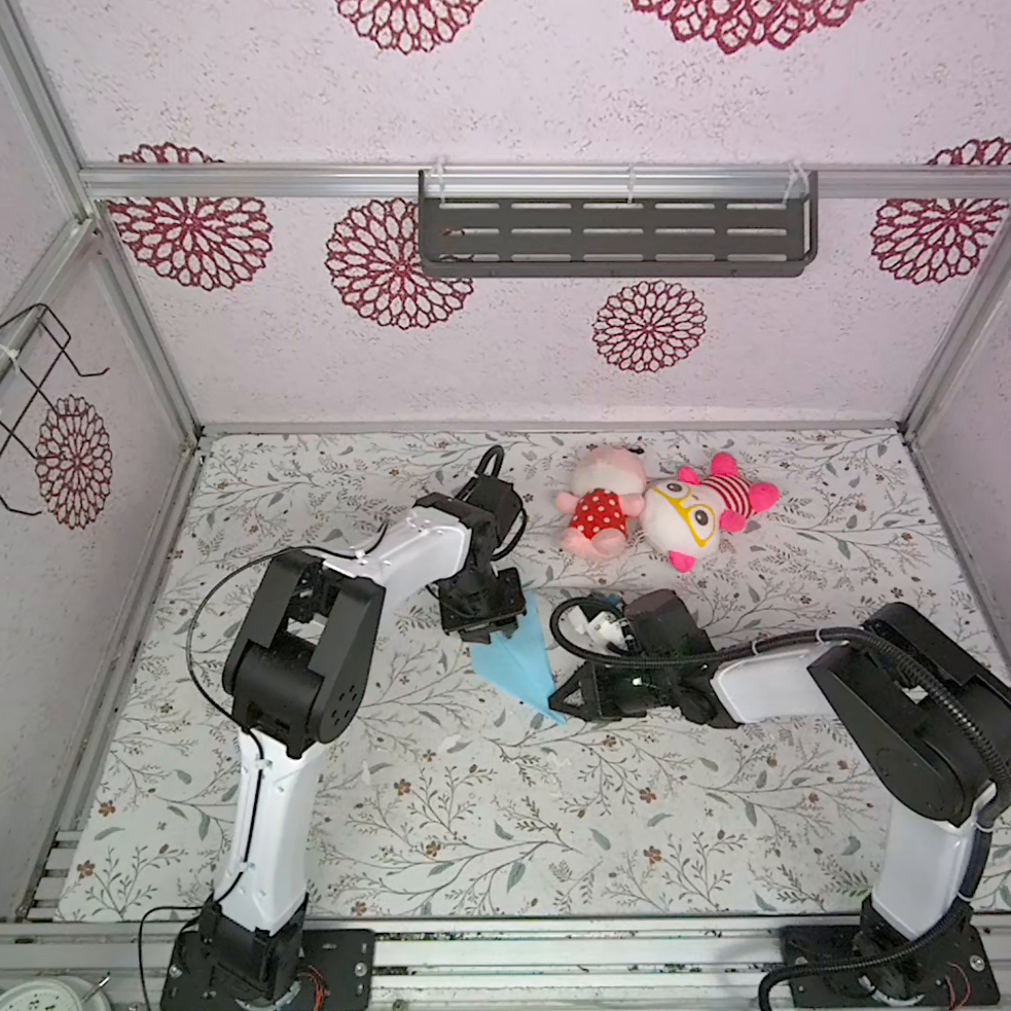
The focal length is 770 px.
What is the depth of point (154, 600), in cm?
105.8
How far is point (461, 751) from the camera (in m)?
0.903
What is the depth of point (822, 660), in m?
0.556
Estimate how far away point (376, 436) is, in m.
1.231
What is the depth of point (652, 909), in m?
0.797
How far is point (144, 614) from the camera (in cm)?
104.3
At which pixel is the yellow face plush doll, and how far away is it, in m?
(684, 514), 1.025 m
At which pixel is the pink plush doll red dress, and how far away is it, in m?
(608, 483), 1.082 m
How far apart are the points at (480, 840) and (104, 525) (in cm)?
65.8
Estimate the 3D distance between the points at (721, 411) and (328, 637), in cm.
89.7
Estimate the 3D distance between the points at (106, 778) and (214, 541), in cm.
34.1
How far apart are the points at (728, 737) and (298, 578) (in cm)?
57.9
